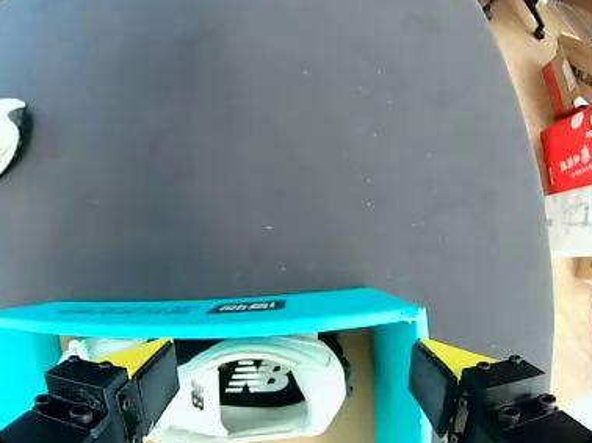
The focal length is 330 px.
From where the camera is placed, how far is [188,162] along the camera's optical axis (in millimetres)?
330

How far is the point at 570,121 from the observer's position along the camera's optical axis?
0.892 metres

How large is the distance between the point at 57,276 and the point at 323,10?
460mm

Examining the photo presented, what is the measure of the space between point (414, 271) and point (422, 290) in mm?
21

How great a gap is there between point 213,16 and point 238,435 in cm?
44.8

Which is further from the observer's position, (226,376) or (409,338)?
(226,376)

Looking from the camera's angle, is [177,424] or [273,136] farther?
[273,136]

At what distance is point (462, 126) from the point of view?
1.086ft

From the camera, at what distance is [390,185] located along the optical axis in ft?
1.063

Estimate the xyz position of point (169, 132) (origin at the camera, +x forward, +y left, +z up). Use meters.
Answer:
(0.335, 0.138, 0.097)

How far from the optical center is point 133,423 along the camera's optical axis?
0.070 m

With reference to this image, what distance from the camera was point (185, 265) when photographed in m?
0.318

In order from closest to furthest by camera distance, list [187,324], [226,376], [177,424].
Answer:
1. [187,324]
2. [177,424]
3. [226,376]

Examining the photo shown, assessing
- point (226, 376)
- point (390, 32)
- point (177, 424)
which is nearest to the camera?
point (177, 424)

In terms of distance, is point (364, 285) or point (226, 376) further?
point (364, 285)

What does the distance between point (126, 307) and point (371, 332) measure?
0.234 metres

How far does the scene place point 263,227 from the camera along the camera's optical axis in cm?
32.1

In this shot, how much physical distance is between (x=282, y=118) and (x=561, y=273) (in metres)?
1.342

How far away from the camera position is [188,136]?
33.4 centimetres

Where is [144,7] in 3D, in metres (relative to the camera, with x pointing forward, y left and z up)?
(0.360, 0.213, 0.302)

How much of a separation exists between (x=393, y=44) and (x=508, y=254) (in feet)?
0.909

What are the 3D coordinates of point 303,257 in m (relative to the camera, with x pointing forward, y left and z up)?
(0.317, -0.007, -0.035)

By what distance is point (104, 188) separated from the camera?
0.329m
